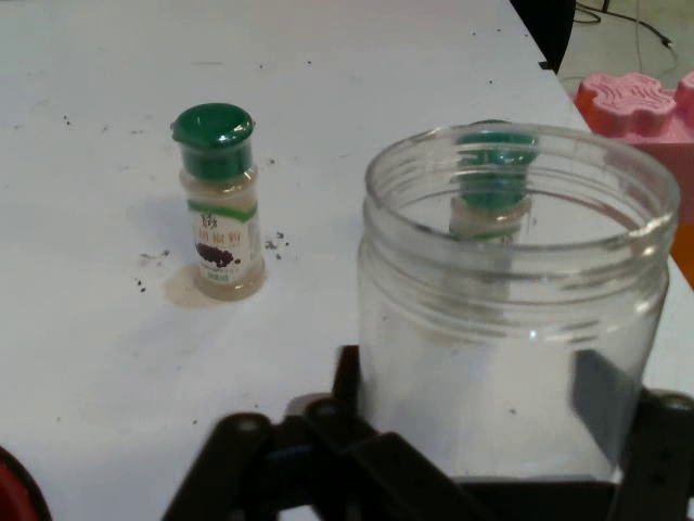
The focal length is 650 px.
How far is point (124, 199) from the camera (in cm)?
43.6
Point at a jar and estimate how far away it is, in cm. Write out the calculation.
Location: (213, 132)
Edges: (188, 204), (256, 198)
Apparent size = √((256 − 188)² + (204 − 198)²) = 68 px
True size ≈ 3.4 cm
Depth = focal length × true size / apparent size = 650 × 3.4 / 68 = 32.5 cm
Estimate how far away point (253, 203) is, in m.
0.335
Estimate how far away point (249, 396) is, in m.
0.315
